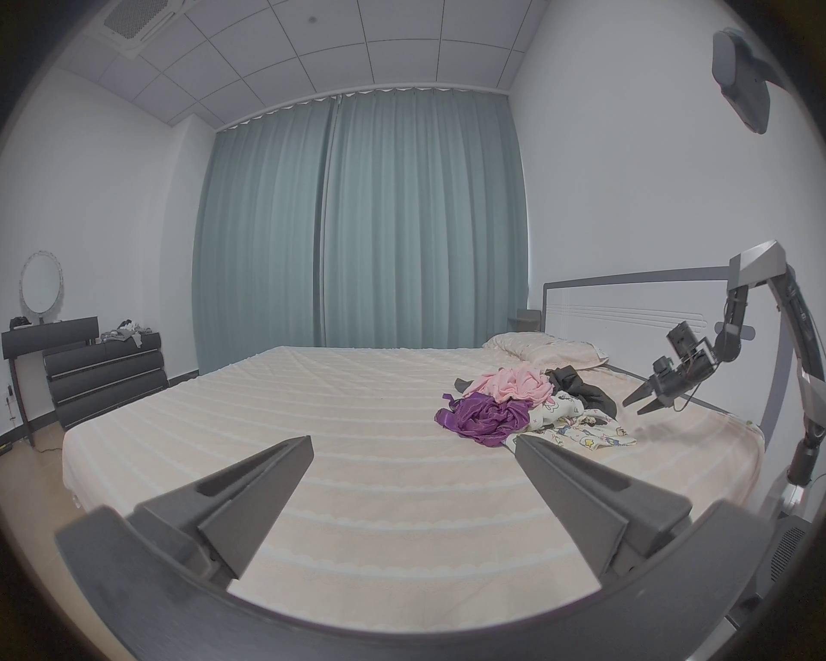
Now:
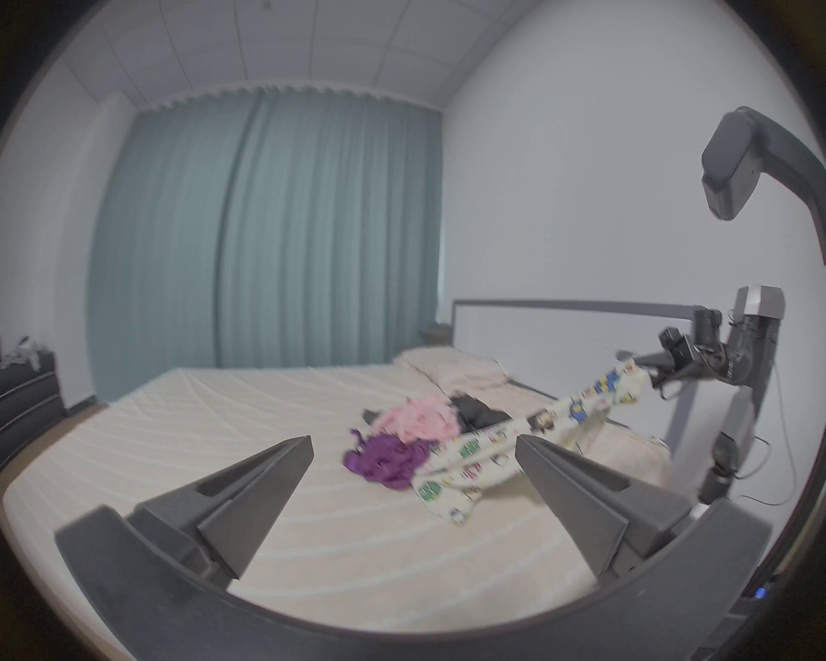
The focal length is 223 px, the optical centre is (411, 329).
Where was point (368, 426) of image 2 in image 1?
[460, 393]
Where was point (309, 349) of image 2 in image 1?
[401, 332]
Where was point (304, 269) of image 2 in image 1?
[396, 258]
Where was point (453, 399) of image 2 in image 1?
[546, 371]
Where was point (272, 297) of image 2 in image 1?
[367, 284]
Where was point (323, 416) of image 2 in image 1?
[417, 383]
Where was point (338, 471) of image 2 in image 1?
[431, 425]
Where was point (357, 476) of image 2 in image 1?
[449, 430]
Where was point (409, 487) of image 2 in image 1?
[501, 445]
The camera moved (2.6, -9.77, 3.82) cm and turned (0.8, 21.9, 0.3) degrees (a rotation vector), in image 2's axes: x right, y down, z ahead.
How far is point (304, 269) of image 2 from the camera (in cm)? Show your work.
In image 1: (396, 258)
Lens distortion: too large to triangulate
Depth by eye ≈ 151.8 cm
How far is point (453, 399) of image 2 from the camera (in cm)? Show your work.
In image 1: (546, 371)
Lens distortion: too large to triangulate
Depth by eye ≈ 82.4 cm
